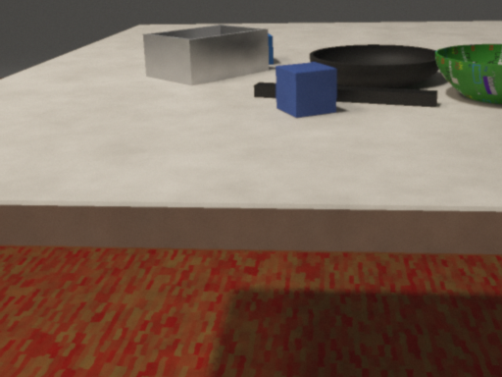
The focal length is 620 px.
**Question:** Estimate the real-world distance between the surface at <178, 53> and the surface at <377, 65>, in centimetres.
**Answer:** 22

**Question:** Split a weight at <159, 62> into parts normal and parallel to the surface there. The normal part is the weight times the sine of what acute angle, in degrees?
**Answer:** 0

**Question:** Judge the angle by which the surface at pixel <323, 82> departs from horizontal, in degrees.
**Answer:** 90

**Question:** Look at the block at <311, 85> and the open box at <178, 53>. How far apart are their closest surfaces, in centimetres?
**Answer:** 14

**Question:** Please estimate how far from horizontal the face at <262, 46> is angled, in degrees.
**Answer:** 90

